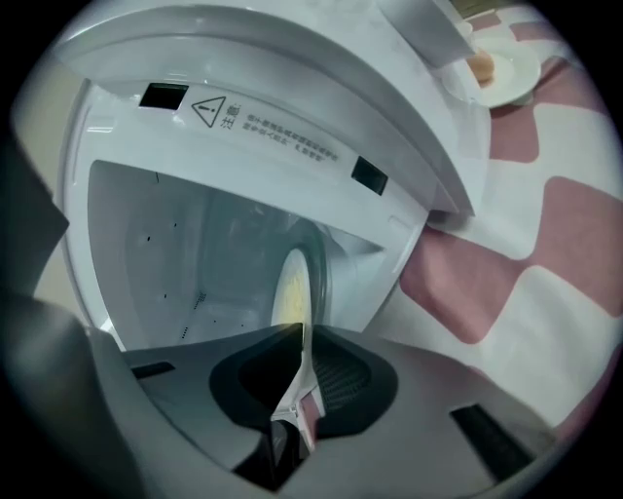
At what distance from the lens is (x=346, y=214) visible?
0.070m

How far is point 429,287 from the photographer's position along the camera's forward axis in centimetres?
9.2

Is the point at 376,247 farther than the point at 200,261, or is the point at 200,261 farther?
the point at 200,261

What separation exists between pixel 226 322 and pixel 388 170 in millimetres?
386

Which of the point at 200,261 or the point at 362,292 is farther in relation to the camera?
the point at 200,261

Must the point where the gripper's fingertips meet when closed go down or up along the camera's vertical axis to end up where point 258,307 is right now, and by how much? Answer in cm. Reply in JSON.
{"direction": "down", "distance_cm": 9.7}

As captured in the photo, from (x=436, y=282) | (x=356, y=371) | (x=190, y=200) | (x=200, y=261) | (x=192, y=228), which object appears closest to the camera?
(x=356, y=371)

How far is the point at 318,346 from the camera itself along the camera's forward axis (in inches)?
3.63

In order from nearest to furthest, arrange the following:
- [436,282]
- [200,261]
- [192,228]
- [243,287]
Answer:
[436,282] → [192,228] → [200,261] → [243,287]

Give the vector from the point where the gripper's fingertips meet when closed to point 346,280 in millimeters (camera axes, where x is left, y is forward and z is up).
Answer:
(-36, 12, 27)

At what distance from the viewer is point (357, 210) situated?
0.071 metres

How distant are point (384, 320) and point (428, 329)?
4.1 centimetres

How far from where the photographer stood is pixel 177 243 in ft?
0.612

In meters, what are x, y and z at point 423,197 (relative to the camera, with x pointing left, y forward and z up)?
(-0.071, 0.076, 0.032)

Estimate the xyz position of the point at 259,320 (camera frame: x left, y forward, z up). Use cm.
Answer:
(12.4, 32.2, -17.2)

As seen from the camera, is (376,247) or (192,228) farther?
(192,228)

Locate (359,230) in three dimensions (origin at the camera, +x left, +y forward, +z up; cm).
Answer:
(-2.6, 7.6, 1.0)

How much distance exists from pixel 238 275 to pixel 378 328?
1.019 ft

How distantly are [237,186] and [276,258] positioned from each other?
288 millimetres

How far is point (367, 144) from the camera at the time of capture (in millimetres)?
54

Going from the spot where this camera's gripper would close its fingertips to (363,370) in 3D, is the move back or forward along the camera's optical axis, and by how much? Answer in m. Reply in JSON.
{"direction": "back", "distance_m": 0.052}

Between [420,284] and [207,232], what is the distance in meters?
0.348

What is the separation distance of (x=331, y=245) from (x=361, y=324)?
78 millimetres

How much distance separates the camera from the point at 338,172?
6.0cm

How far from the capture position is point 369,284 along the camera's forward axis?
99 millimetres

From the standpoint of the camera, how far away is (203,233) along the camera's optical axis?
25.8cm

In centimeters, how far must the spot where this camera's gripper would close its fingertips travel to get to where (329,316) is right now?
3.7
